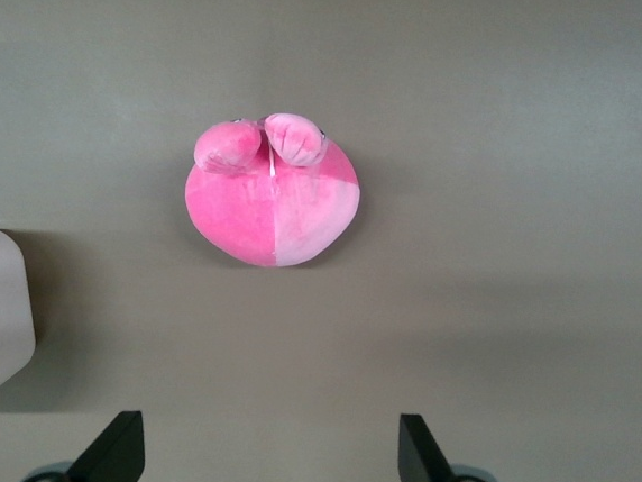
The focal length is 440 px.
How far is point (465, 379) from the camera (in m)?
0.588
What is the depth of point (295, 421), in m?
0.607
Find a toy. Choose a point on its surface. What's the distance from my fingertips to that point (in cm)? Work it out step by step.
Where the fingertips would meet: pixel (276, 425), depth ≈ 16.4 cm
Toy: pixel (273, 187), depth ≈ 39.8 cm
Ahead = object depth - fingertip depth = 39.8 - 16.4 = 23.4 cm
Right of the fingertips ≈ -1.8 cm
Down from the fingertips ≈ -13.3 cm
Straight-line distance = sqrt(ahead^2 + right^2 + down^2) = sqrt(23.4^2 + (-1.8)^2 + (-13.3)^2) = 27.0 cm
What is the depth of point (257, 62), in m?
0.512
